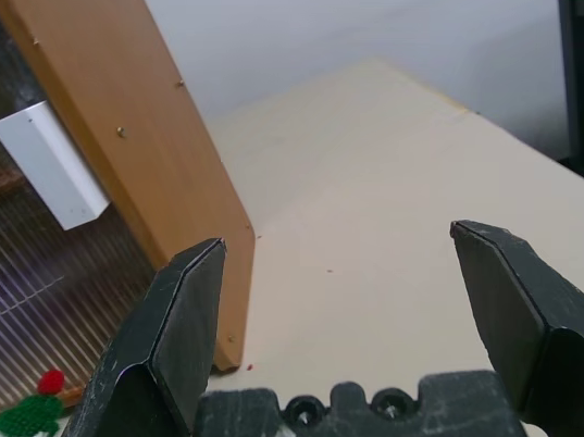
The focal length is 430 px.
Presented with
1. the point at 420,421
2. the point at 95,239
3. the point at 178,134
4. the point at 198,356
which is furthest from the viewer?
the point at 178,134

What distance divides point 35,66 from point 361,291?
21.3 cm

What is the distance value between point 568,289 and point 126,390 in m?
0.072

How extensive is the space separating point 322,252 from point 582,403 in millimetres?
269

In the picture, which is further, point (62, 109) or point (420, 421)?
point (62, 109)

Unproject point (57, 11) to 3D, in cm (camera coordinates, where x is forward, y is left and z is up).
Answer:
(18.8, 10.5, 9.3)

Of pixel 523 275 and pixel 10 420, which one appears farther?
pixel 10 420

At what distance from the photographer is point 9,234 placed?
0.707ft

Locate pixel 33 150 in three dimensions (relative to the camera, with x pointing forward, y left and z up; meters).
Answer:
(0.181, 0.112, 0.029)

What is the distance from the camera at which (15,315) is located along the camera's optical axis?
24.0 cm

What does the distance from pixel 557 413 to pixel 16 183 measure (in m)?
0.227

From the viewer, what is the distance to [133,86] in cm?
25.3

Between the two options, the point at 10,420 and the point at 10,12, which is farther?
the point at 10,420

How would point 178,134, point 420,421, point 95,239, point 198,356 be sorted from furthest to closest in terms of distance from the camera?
1. point 178,134
2. point 95,239
3. point 198,356
4. point 420,421

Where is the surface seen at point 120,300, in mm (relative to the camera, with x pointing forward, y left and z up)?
(237, 96, -46)

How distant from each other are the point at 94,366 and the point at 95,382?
0.749 ft

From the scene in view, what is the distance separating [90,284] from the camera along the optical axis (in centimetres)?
23.2

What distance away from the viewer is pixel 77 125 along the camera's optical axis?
18.0cm

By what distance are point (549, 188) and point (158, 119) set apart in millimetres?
284

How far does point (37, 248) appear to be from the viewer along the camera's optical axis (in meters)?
0.220

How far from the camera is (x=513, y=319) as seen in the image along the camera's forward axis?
74 millimetres

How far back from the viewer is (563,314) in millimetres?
66

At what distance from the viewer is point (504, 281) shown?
78mm
